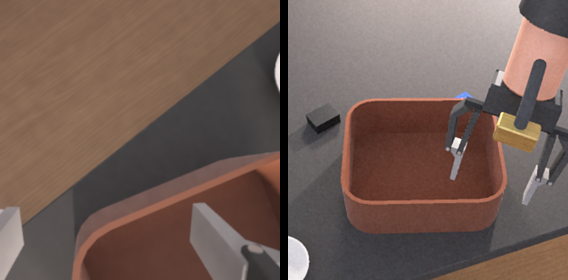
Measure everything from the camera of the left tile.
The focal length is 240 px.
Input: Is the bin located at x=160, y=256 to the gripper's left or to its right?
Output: right
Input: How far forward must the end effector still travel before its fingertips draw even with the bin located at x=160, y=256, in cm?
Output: 12.2
